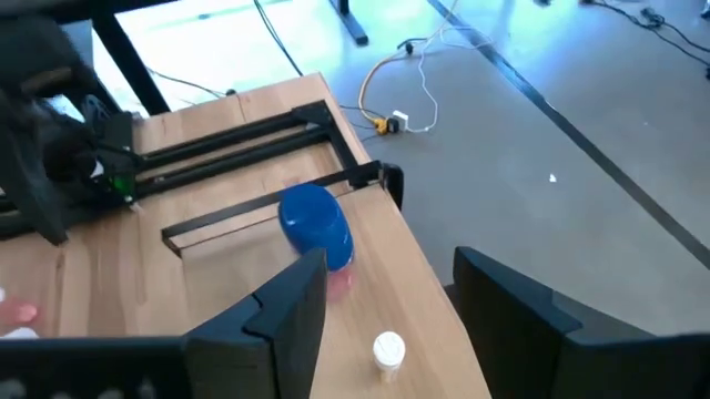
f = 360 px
* **gripper-frame vertical shift to the tiny white-capped vial at (x=388, y=348):** down 0.093 m
* **distance from fingertips to the blue-lidded jar at (x=312, y=217):** 0.130 m
* **fingertips to the tiny white-capped vial at (x=388, y=348) along approach axis:** 0.062 m
